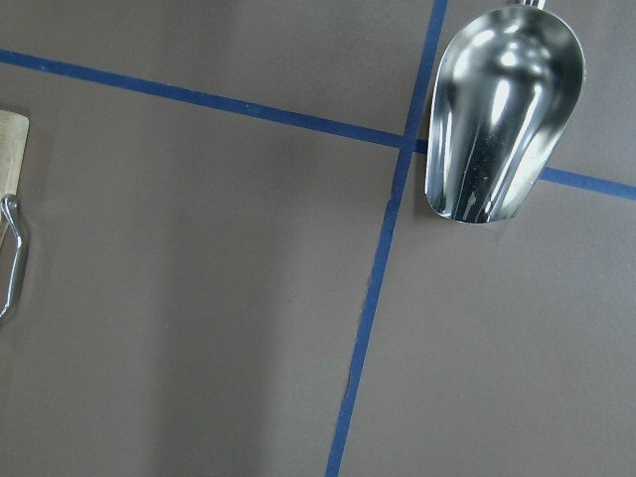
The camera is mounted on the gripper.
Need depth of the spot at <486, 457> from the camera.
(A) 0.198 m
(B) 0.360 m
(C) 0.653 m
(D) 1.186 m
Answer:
(B) 0.360 m
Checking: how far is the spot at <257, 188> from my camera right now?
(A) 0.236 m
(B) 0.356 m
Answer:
(B) 0.356 m
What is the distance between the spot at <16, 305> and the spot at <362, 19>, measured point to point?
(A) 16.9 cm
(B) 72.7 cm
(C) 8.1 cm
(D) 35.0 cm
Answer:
(D) 35.0 cm
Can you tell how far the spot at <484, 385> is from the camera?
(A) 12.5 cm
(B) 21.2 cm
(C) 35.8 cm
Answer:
(C) 35.8 cm
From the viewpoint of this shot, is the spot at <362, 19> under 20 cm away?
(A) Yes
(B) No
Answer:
(B) No
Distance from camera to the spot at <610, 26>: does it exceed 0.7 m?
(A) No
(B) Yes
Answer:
(A) No
